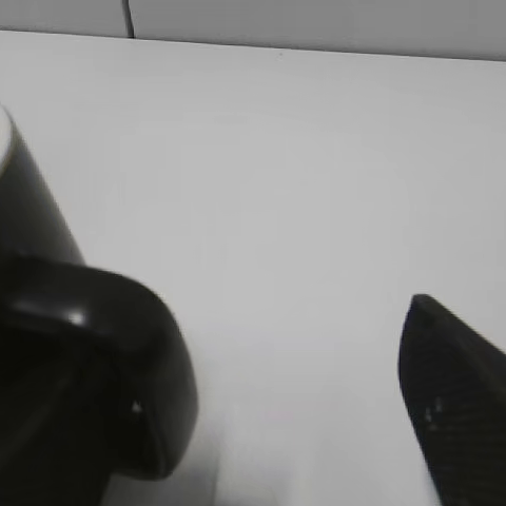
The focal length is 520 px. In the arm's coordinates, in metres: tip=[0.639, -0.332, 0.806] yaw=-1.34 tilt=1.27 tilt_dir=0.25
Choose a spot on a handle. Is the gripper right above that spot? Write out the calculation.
Handle: at (155, 343)
Where the gripper would land: (277, 421)
Error right in the image ≈ -0.019 m
Error up in the image ≈ -0.019 m (measured parallel to the ground, though from here the point appears above the landing spot)
Image right, in the arm's axes = (cos(yaw), sin(yaw)) = (cos(-1.34), sin(-1.34)) = (0.229, -0.973)
Image up, in the arm's axes = (-sin(yaw), cos(yaw)) = (0.973, 0.229)
Move = error right × image right + error up × image up = -0.019 × (0.229, -0.973) + (-0.019) × (0.973, 0.229) = (-0.023, 0.014) m
Target = tip + move = (0.639, -0.332) + (-0.023, 0.014) = (0.616, -0.318) m
Distance to move = √((-0.023)² + 0.014²) = 0.027 m
Lined up (within 0.02 m)? 0.027 ≥ 0.02, so no
